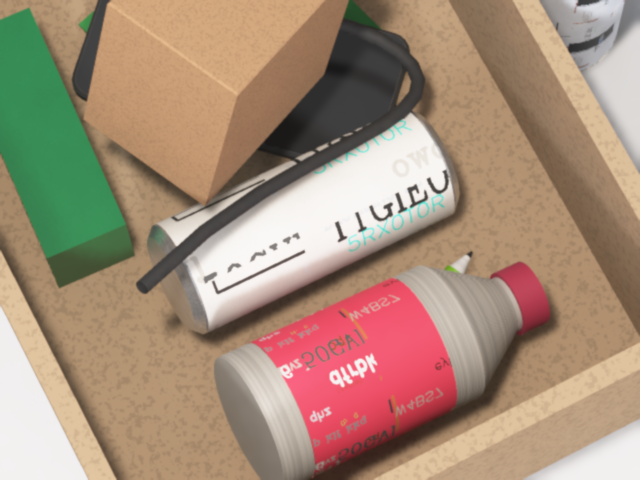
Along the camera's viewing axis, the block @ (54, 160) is 1.25 metres out.
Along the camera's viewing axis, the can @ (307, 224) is 1.23 metres out.
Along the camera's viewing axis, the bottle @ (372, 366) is 1.19 metres out.
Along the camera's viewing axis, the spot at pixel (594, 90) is 1.31 metres out.
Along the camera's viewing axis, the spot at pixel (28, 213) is 1.24 metres out.
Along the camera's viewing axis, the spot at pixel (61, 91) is 1.26 metres out.
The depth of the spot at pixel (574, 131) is 1.20 metres.
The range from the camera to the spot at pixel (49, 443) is 1.27 metres.
